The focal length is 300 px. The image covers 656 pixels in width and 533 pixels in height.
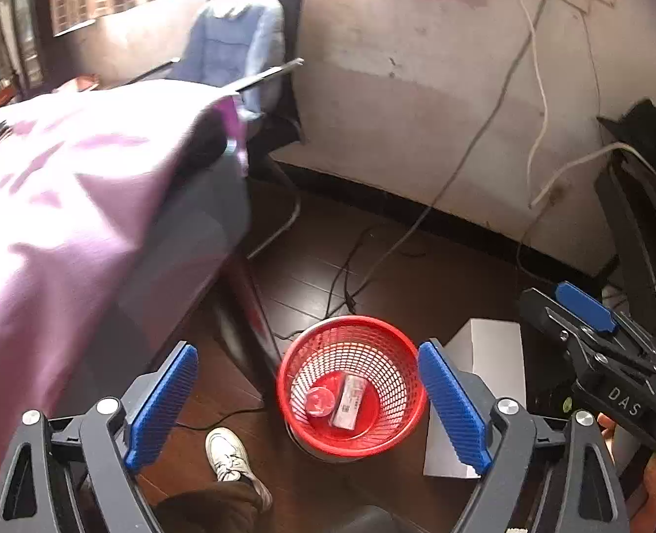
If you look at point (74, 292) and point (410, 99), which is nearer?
point (74, 292)

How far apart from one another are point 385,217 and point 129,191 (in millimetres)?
1082

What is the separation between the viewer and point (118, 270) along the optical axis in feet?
0.356

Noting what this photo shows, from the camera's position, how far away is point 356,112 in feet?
2.836

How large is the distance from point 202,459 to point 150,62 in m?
1.483

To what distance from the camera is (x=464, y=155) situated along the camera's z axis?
2.673ft

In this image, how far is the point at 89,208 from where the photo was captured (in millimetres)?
101

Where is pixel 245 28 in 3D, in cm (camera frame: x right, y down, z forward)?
(-19.5, -59.9, 56.0)

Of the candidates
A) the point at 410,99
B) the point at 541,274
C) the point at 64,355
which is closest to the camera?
the point at 64,355

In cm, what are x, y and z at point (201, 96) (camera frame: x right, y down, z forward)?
(-7.6, -10.5, 15.2)

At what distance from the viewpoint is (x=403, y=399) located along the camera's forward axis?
1.405 ft

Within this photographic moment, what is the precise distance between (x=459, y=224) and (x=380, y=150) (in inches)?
15.25

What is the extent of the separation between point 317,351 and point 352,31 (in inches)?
32.28

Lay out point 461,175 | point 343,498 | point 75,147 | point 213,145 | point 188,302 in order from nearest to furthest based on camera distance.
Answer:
point 75,147, point 213,145, point 188,302, point 343,498, point 461,175

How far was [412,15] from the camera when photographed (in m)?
0.556

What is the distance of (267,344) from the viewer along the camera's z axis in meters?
0.434

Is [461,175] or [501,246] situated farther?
[501,246]

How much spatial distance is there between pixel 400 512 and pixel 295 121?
1.091 metres

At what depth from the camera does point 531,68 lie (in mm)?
517

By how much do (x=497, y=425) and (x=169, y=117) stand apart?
19.5cm

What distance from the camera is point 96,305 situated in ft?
0.334

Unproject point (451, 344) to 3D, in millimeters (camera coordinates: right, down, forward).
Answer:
(301, 188, 672)

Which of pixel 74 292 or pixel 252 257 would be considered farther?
pixel 252 257
